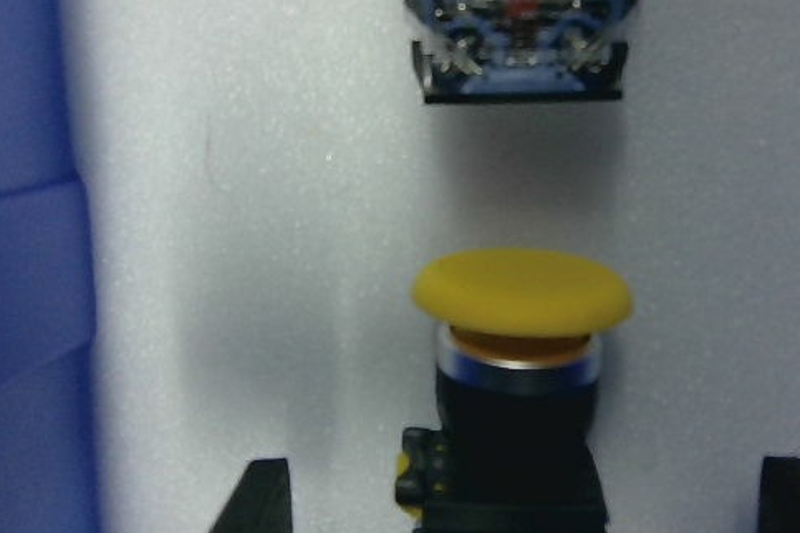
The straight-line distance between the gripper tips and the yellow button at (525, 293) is 0.05 m.
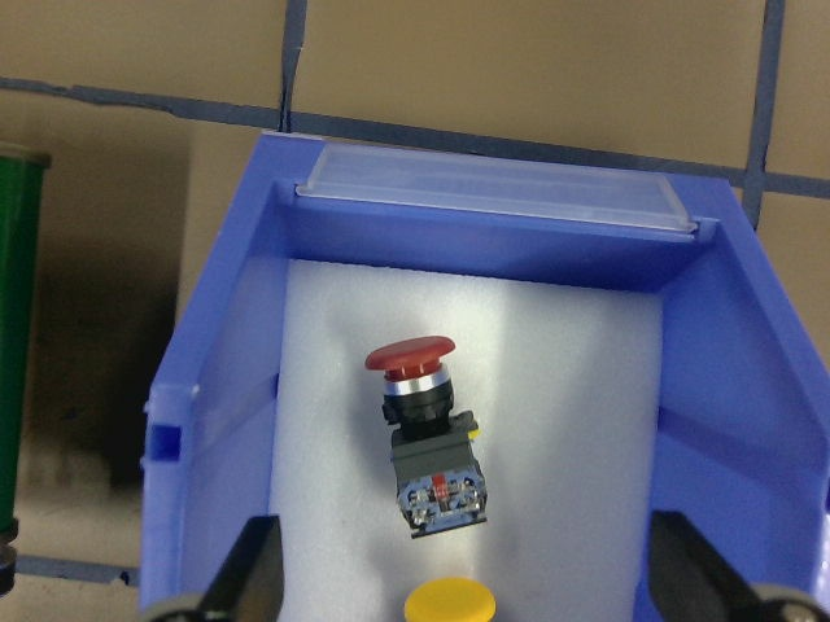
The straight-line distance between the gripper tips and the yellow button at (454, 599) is 0.12 m.
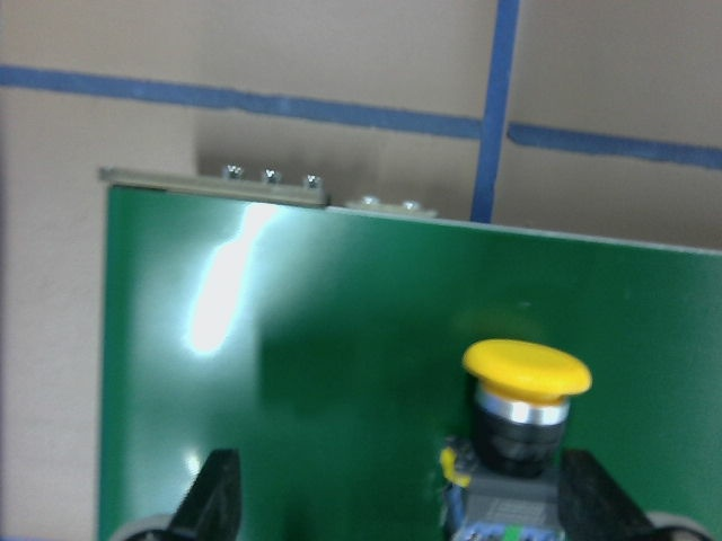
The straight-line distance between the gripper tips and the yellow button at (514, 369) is 0.05 m.
